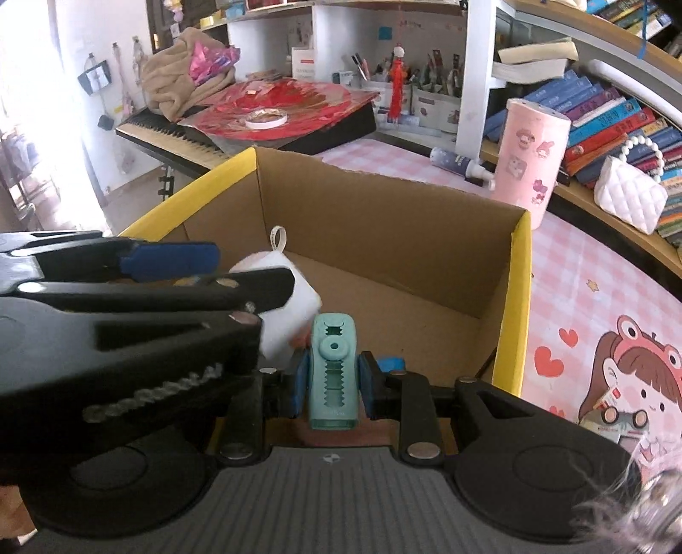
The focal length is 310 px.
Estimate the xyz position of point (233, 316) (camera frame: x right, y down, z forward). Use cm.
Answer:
(-2.3, 0.8, 7.6)

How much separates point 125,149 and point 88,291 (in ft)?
8.421

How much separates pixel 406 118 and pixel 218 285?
667 millimetres

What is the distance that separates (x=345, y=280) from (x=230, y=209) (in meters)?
0.126

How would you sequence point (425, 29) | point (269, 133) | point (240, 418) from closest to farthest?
point (240, 418) < point (269, 133) < point (425, 29)

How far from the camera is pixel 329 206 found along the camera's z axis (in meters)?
0.265

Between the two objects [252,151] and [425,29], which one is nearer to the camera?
[252,151]

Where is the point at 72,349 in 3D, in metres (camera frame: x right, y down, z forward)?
(-0.045, 0.012, 0.042)

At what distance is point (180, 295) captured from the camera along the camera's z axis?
0.077 m

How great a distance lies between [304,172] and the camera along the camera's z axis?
0.839ft

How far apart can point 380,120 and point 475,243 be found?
51.8cm

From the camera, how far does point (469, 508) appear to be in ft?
0.129

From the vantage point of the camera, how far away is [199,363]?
0.200ft

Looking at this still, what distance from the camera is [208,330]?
0.217ft

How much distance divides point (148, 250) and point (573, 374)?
0.331 m

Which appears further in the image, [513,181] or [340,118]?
[340,118]

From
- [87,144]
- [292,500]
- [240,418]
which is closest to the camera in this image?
[292,500]

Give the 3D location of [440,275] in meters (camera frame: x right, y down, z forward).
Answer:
(0.092, -0.006, 0.253)

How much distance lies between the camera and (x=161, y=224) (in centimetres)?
20.3

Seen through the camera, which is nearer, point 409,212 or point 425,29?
point 409,212

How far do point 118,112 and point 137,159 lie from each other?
0.431m

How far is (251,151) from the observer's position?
0.858 feet

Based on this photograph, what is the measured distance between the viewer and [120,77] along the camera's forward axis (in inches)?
60.99
